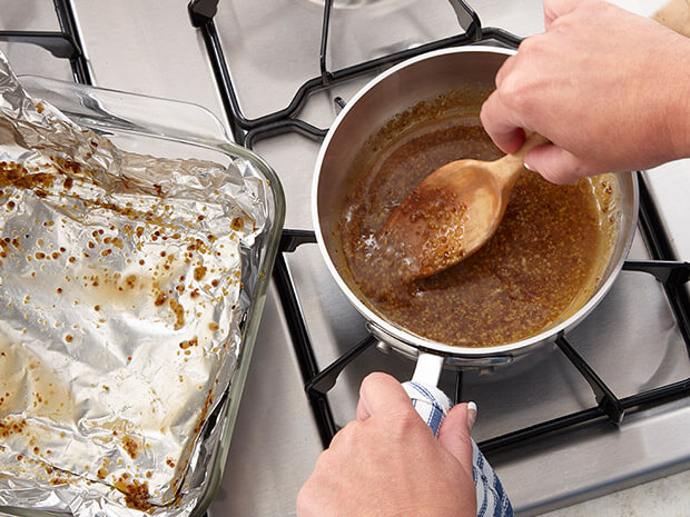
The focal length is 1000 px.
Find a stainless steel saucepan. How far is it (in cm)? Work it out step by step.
Position in the image: (335, 182)
Opposite edges: (368, 86), (525, 353)
Apparent span = sqrt((525 - 368)**2 + (353 - 86)**2) = 310 px
Physical span ~ 18.0 cm
Depth = focal length * physical span / apparent span = 1000 * 18.0 / 310 = 58.1 cm
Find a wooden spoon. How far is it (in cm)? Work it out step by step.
Position in the image: (452, 211)
Opposite edges: (398, 258), (543, 138)
Apparent span = sqrt((543 - 398)**2 + (258 - 138)**2) = 188 px
Physical span ~ 11.0 cm
Depth = focal length * physical span / apparent span = 1000 * 11.0 / 188 = 58.5 cm
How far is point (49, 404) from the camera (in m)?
0.597
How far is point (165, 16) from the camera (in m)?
0.635
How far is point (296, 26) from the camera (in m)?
0.638
